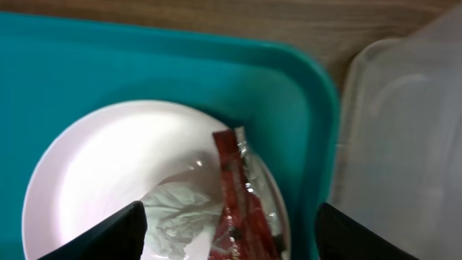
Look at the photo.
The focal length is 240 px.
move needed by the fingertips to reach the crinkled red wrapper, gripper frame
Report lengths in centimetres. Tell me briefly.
0.7 centimetres to the right, 5.3 centimetres down and 2.8 centimetres forward in the hand's frame.

